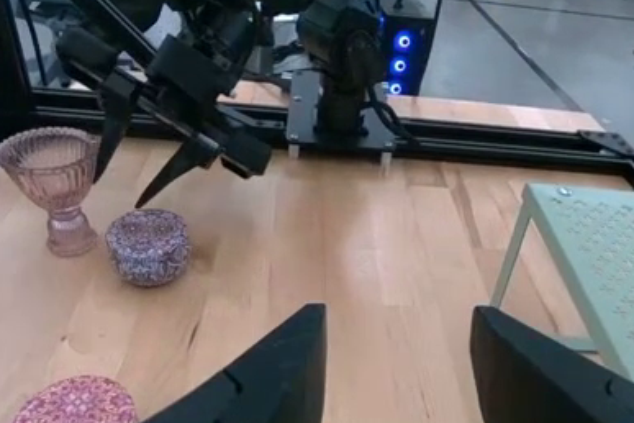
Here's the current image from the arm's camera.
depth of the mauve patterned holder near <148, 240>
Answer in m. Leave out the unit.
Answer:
0.407
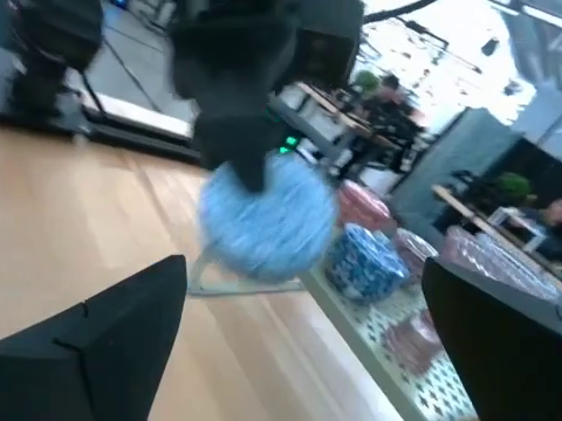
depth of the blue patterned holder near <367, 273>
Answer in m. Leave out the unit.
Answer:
0.297
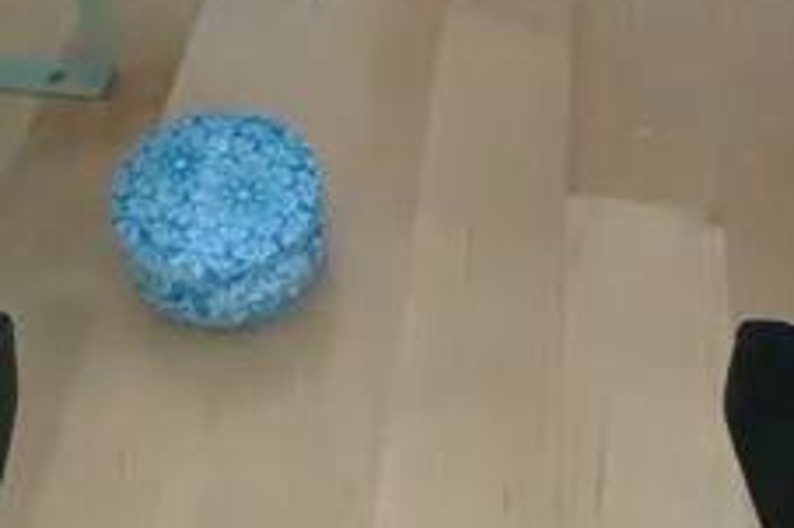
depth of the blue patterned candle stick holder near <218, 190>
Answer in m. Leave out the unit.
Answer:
0.324
